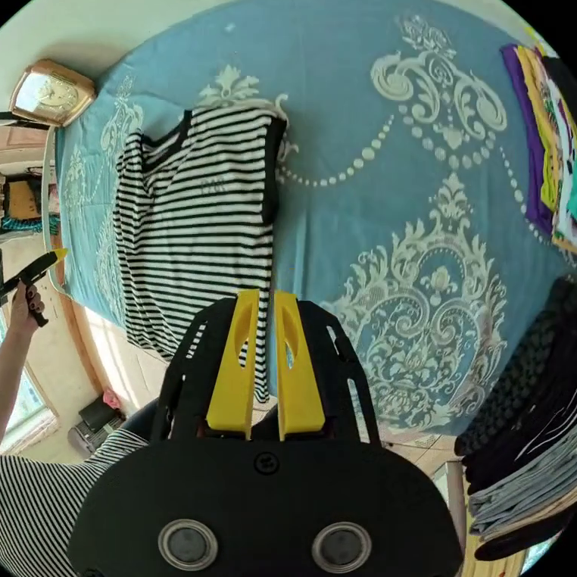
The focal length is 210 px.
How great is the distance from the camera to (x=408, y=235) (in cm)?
23.5

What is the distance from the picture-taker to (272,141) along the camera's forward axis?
24.4 centimetres

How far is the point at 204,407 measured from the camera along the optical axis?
0.058 meters

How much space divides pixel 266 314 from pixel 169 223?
241mm

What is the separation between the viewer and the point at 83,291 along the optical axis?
543 millimetres

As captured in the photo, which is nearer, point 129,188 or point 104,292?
point 129,188

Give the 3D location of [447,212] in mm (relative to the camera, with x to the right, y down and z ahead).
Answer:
(195, -94, 211)

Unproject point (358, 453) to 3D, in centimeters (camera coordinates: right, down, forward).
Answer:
(2.0, 4.4, 4.6)

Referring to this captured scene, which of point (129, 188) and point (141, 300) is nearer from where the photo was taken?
point (129, 188)

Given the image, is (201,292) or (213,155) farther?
(201,292)

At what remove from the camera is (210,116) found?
0.856 feet

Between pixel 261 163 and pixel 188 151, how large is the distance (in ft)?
0.462

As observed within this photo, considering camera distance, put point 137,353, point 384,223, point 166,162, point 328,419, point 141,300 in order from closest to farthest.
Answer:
point 328,419 → point 384,223 → point 166,162 → point 141,300 → point 137,353

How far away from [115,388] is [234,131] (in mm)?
3079

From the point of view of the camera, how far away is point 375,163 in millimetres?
225

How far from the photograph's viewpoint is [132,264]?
389 mm

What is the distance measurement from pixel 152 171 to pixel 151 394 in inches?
79.01

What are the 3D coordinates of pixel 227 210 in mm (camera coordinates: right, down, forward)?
(-89, -116, 295)

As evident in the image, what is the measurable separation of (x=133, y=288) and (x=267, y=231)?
1.193ft

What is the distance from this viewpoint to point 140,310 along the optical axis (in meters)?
0.421

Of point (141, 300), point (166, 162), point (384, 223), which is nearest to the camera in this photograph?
point (384, 223)

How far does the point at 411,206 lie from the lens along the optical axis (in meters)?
0.224

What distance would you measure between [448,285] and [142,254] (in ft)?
1.779
